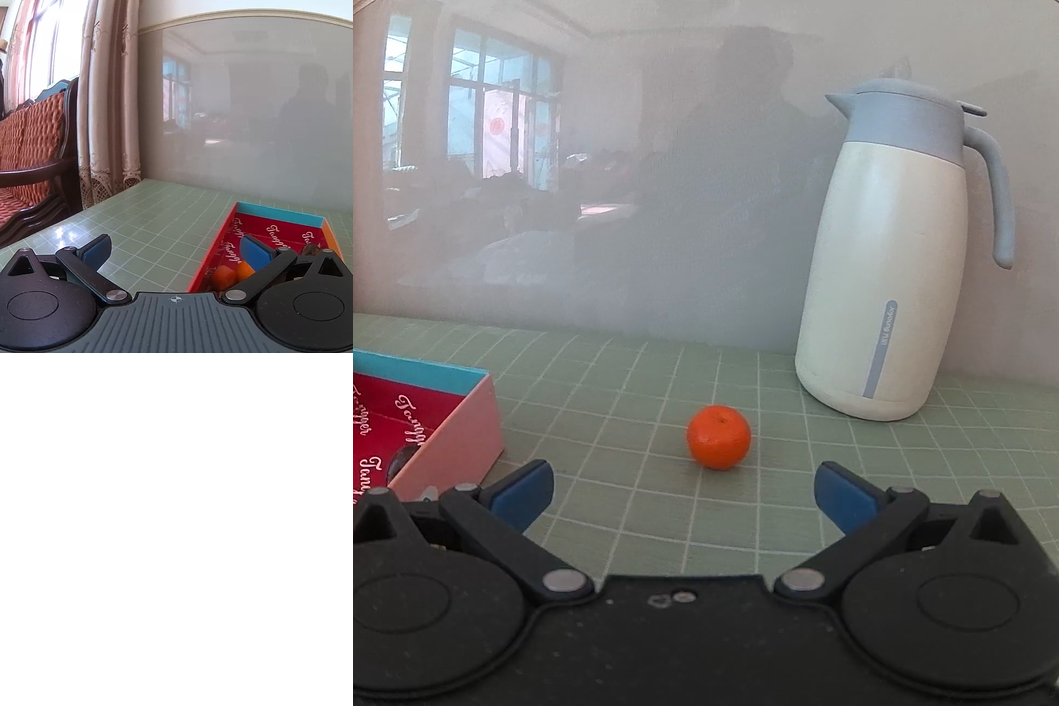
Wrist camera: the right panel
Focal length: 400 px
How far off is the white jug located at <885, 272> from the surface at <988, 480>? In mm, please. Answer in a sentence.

The 3D distance between the surface at <988, 480> and the white jug located at <885, 272> comes to 177 mm.

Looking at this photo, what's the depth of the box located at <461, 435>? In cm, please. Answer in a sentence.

The box located at <461, 435> is at a depth of 18.9 cm.

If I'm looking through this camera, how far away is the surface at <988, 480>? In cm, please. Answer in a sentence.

Relative to the camera, the surface at <988, 480> sits at a depth of 24.2 cm.

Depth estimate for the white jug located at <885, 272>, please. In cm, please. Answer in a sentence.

The range from the camera to the white jug located at <885, 272> is 26.3 cm.

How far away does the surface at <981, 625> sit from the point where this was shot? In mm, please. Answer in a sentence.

The z-distance from the camera to the surface at <981, 625> is 38 mm.

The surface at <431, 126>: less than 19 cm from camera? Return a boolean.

false

